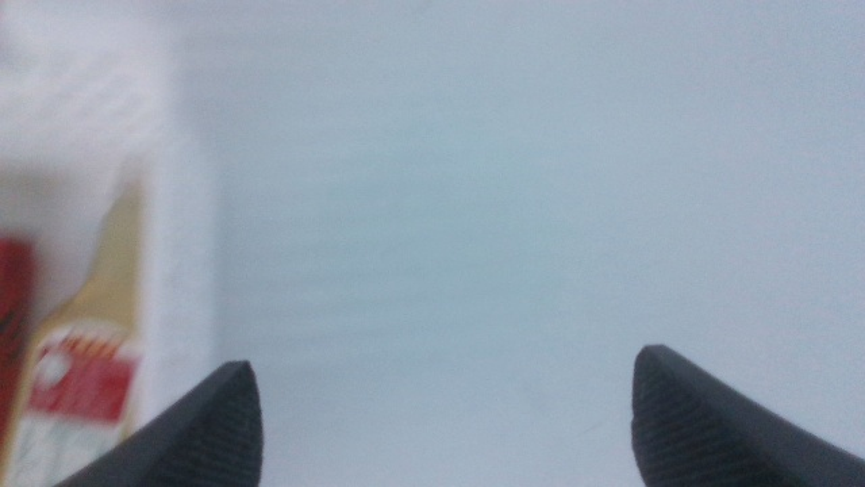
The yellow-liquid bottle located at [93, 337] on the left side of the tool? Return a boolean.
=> True
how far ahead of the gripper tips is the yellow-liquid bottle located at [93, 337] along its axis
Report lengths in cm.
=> 12.7 centimetres
